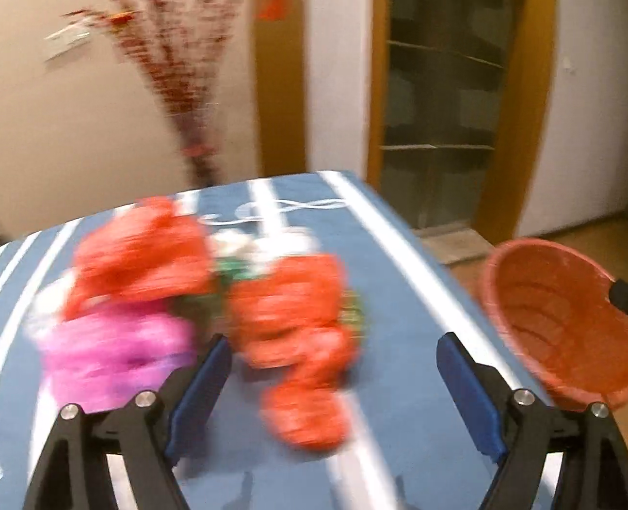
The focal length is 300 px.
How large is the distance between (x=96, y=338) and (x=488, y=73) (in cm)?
178.0

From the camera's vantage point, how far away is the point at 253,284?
21.5 cm

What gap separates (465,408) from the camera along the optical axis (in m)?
0.077

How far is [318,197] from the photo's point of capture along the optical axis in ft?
1.523

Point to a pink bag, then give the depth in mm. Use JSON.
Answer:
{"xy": [114, 351], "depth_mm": 154}

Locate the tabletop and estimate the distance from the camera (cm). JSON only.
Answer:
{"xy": [434, 274], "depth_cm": 30.9}

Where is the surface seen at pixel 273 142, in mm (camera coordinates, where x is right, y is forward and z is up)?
(-130, 877, 350)

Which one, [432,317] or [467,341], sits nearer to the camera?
[467,341]

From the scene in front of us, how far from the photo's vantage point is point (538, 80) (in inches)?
38.09

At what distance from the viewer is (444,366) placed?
98 millimetres

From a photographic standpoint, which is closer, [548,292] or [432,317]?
[432,317]

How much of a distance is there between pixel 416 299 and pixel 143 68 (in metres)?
0.609

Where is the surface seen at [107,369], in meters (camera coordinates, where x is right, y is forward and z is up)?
(-0.137, 0.151, -0.073)

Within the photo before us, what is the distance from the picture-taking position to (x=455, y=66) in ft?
3.667

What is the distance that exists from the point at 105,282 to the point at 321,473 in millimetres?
192

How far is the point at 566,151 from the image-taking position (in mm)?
1245

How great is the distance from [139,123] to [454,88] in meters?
1.369

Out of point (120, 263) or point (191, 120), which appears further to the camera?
point (191, 120)

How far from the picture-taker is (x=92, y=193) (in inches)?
31.00
